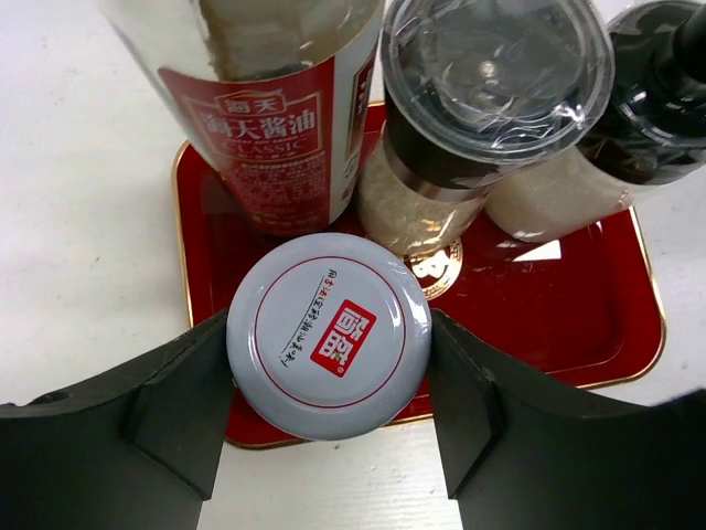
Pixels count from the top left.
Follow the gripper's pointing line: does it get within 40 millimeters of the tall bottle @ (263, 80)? Nope
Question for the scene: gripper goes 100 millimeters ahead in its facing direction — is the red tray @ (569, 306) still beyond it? Nope
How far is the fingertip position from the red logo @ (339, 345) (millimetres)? 30 millimeters
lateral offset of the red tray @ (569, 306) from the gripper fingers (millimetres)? 129 millimeters to the right
